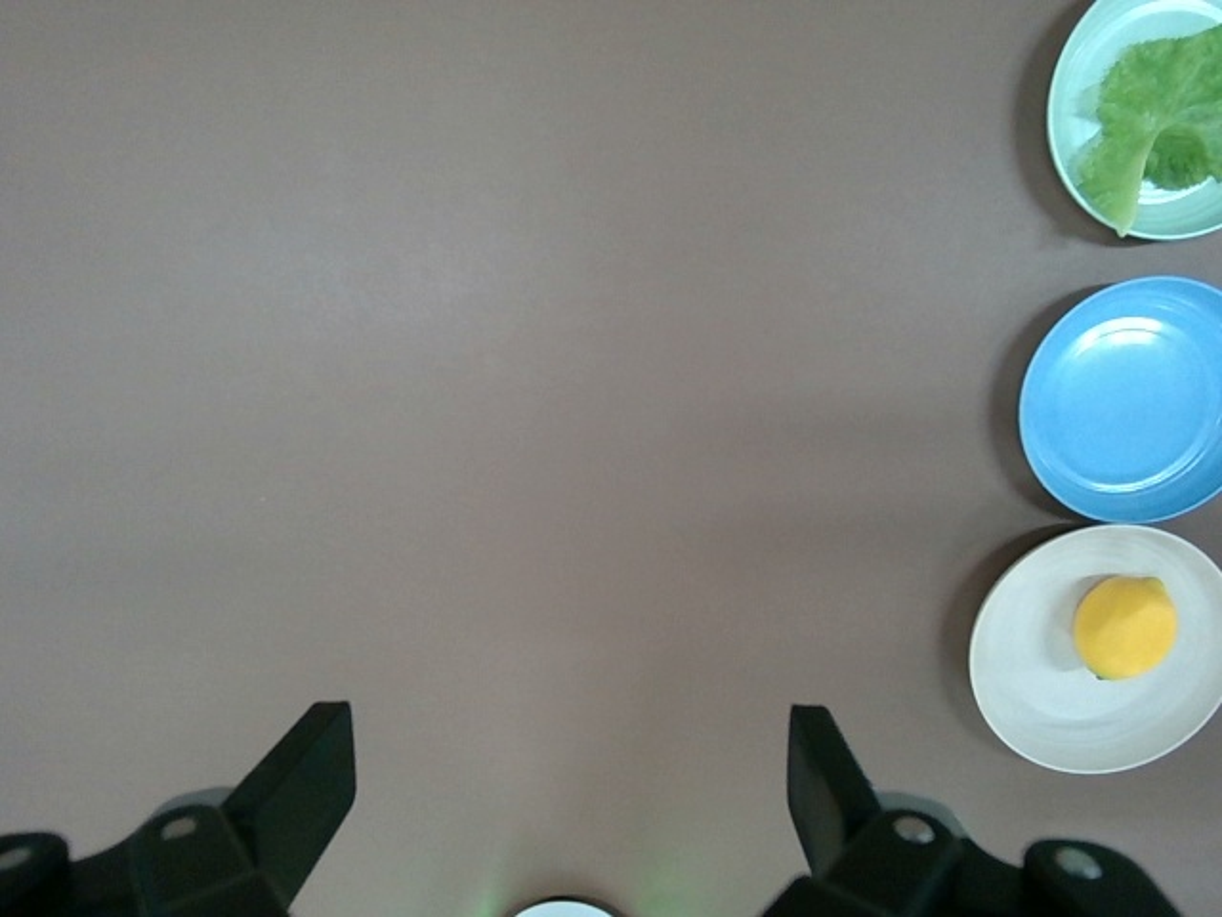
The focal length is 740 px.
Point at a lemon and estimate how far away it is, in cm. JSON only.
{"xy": [1123, 629], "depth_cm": 60.3}
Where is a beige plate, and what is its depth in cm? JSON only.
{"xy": [1016, 667], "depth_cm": 65.3}
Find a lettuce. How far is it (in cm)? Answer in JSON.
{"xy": [1152, 104], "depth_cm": 55.4}
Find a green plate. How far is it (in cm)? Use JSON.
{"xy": [1064, 117], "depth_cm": 55.9}
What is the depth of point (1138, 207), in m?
0.574
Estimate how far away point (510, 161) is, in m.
0.583
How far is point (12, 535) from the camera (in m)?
0.651
